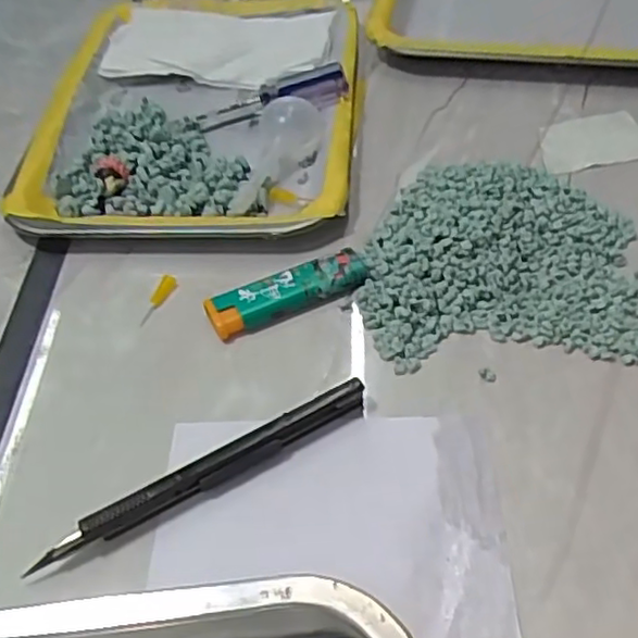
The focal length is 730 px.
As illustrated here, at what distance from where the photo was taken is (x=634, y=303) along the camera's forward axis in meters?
0.344

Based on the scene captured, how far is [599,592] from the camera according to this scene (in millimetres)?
256

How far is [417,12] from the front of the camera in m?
0.643

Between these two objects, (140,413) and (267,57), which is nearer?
(140,413)

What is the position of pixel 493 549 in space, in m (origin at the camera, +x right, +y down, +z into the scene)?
(0.065, 0.086, 0.269)

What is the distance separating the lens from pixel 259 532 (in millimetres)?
281

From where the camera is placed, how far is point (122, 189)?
0.425 meters

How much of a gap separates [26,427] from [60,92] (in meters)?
0.258

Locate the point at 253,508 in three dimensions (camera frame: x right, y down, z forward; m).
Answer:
(-0.026, 0.075, 0.288)

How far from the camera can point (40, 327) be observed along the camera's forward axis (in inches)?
14.37

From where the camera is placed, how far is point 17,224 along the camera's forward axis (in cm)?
40.0

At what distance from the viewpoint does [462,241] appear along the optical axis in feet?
1.167

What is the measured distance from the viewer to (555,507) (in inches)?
10.99

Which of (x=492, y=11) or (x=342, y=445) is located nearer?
(x=342, y=445)

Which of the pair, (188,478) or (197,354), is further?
(197,354)

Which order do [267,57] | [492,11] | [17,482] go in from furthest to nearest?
1. [492,11]
2. [267,57]
3. [17,482]

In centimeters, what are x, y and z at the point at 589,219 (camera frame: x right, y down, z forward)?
(14.1, -5.2, 37.8)

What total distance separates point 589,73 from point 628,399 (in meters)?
0.269

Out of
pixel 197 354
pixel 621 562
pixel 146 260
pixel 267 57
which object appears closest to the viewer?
pixel 621 562

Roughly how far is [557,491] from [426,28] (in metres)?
0.493

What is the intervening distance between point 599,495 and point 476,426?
0.178 feet

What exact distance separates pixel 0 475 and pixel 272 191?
20.2 cm

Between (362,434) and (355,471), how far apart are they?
0.057 ft
